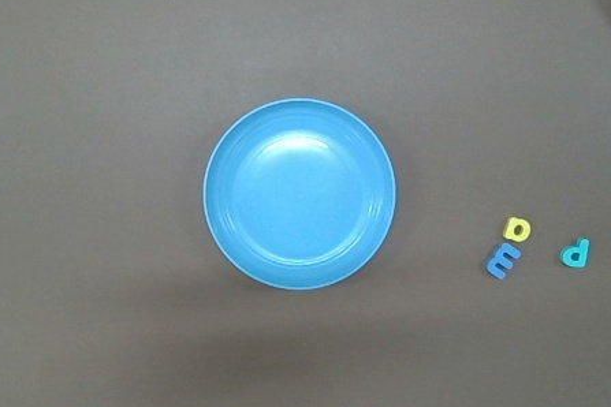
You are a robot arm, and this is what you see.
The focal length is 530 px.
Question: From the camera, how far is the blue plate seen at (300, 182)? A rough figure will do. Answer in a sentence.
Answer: From where the picture was taken, the blue plate seen at (300, 182) is about 56 centimeters away.

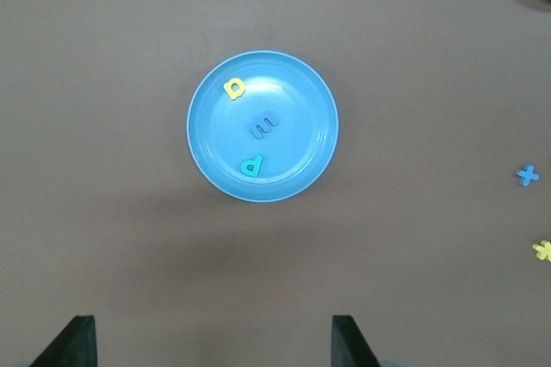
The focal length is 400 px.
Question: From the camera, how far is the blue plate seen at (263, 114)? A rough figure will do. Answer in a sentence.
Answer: From where the picture was taken, the blue plate seen at (263, 114) is about 53 centimeters away.

